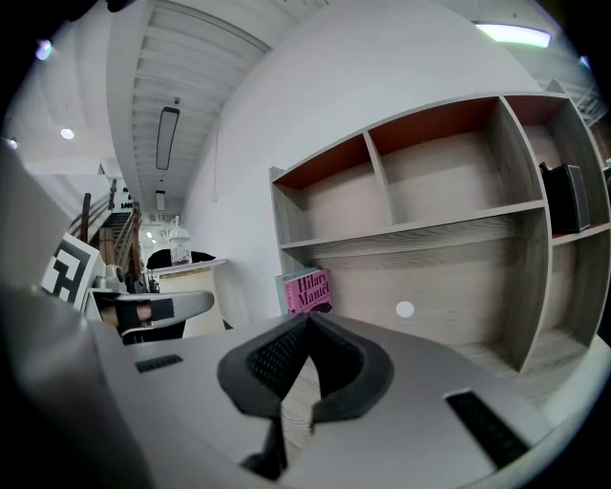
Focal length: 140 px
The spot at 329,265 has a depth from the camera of 47.2 cm.
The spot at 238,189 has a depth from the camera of 86.0 cm.
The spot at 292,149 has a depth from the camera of 54.3 cm.
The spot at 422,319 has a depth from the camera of 30.1 cm.
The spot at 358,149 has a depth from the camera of 30.5 cm.
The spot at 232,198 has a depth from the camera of 92.0 cm.
